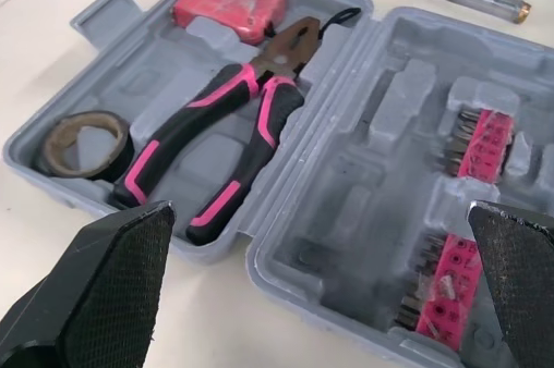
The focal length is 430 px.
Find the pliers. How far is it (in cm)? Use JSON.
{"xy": [268, 76], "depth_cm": 23.9}
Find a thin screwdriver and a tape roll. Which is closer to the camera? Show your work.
Thin screwdriver: at (498, 5), depth: about 29.0 cm
Tape roll: at (62, 136), depth: about 21.4 cm
Depths: 21.4 < 29.0
Closer to the camera: tape roll
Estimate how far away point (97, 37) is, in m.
0.24
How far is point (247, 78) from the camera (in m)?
0.23
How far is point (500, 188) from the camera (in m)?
0.20
